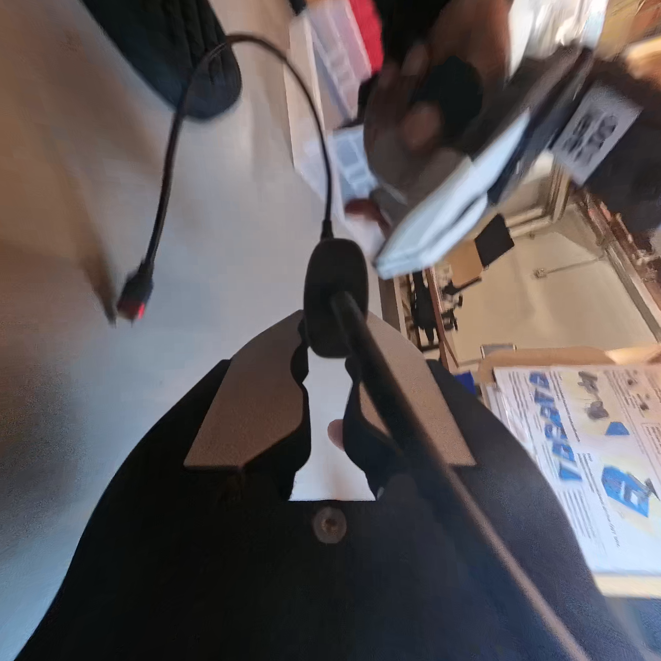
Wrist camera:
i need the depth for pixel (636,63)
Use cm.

290.3

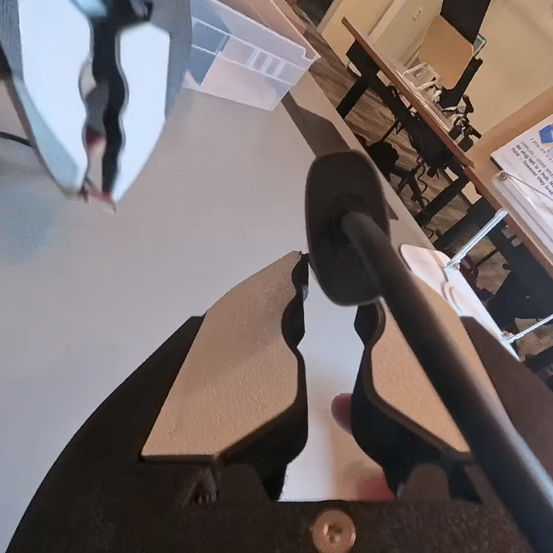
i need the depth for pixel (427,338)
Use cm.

5.9

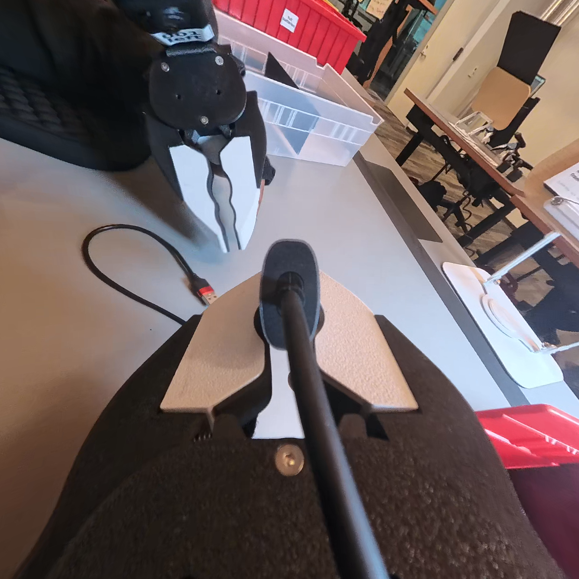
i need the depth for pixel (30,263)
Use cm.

17.7

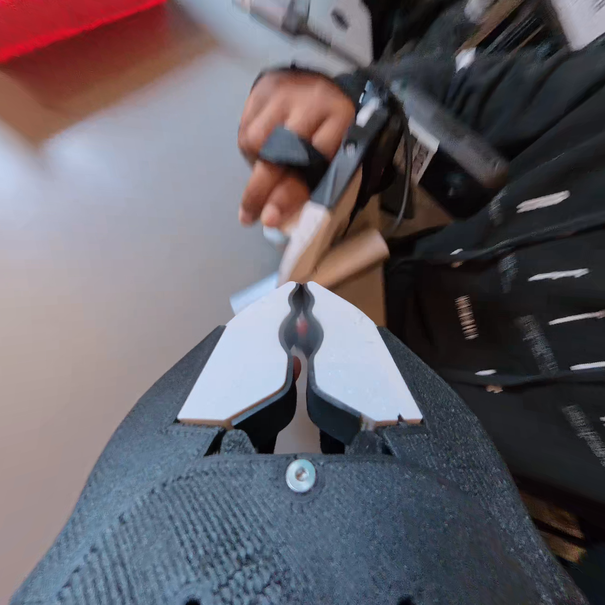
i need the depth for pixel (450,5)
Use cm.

69.3

